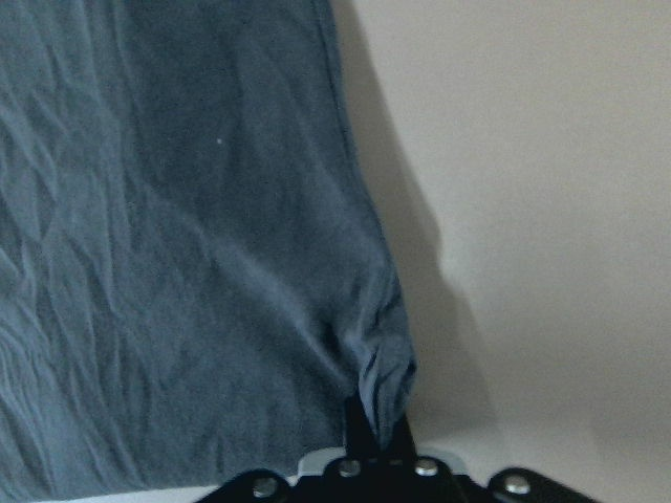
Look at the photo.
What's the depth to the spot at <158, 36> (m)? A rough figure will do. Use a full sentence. The spot at <158, 36> sits 0.17 m from the camera.
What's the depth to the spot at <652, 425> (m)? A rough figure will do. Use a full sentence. The spot at <652, 425> sits 0.14 m from the camera.
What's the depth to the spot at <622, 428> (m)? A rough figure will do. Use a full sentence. The spot at <622, 428> sits 0.14 m from the camera.
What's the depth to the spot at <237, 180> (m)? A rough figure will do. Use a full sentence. The spot at <237, 180> sits 0.17 m from the camera.
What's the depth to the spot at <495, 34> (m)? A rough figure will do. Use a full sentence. The spot at <495, 34> sits 0.14 m from the camera.
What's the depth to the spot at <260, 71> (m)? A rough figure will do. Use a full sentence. The spot at <260, 71> sits 0.16 m from the camera.
